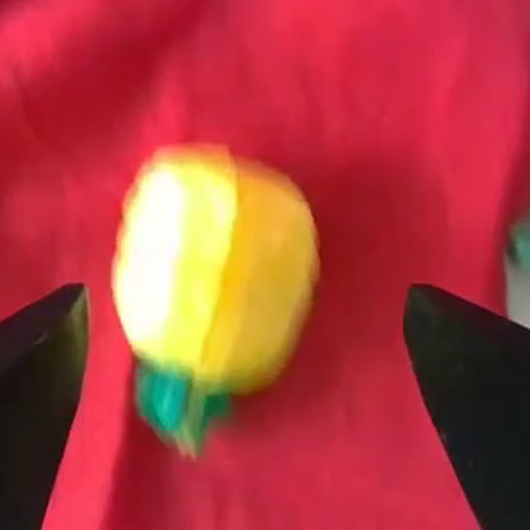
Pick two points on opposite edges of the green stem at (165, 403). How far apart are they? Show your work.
Physical span: about 2.2 cm
Edge pixels: (136, 389), (212, 425)
Apparent span = sqrt((212 - 136)^2 + (425 - 389)^2) = 84 px
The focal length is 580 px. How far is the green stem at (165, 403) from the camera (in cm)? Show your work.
Depth = focal length * physical span / apparent span = 580 * 2.2 / 84 = 15.2 cm
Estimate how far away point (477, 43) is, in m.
0.150
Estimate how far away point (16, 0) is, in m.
0.160
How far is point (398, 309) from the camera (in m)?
0.161
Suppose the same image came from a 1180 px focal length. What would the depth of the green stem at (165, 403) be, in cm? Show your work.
Depth = focal length * physical span / apparent span = 1180 * 2.2 / 84 = 30.9 cm
